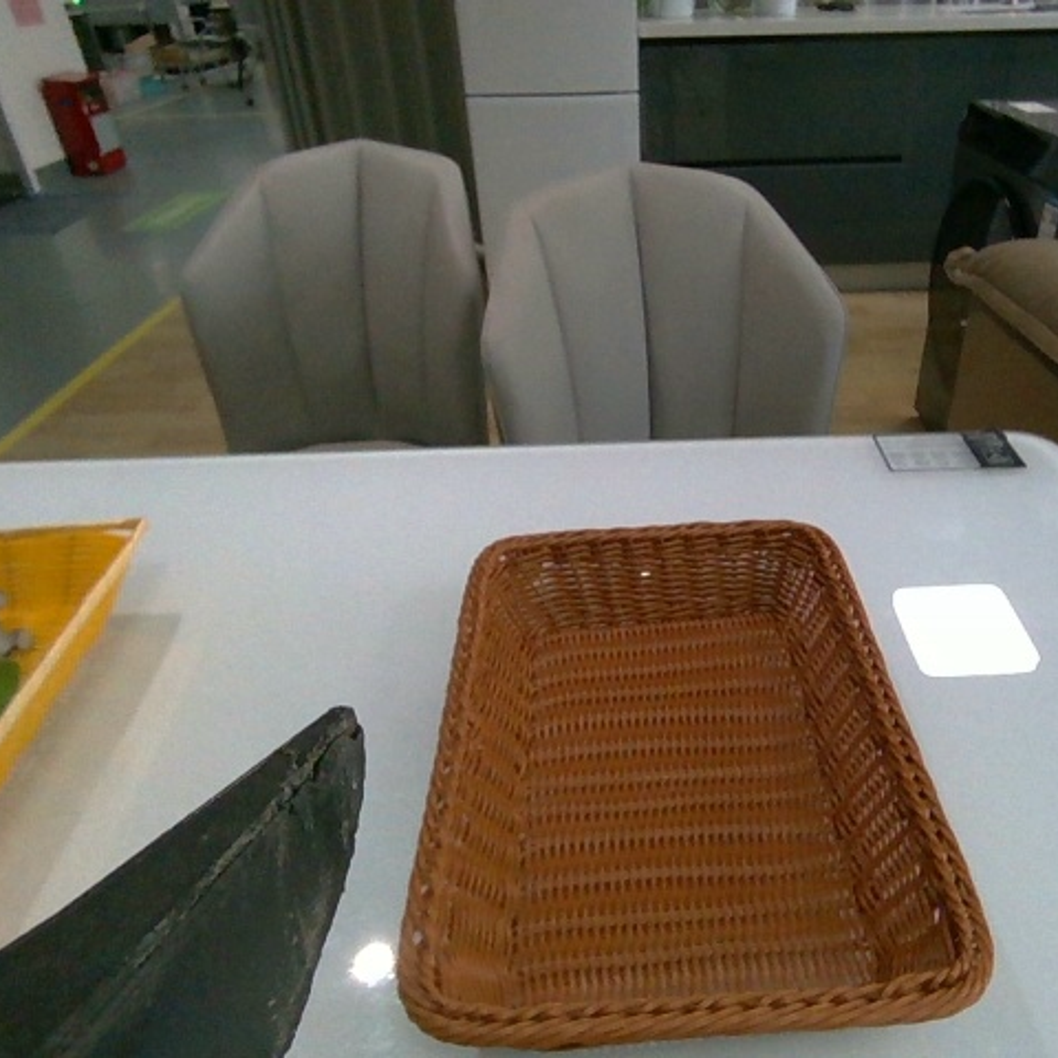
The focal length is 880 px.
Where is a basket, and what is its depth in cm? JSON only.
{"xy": [686, 836], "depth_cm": 47.1}
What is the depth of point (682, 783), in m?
0.501
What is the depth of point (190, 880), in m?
0.070
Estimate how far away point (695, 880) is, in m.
0.450
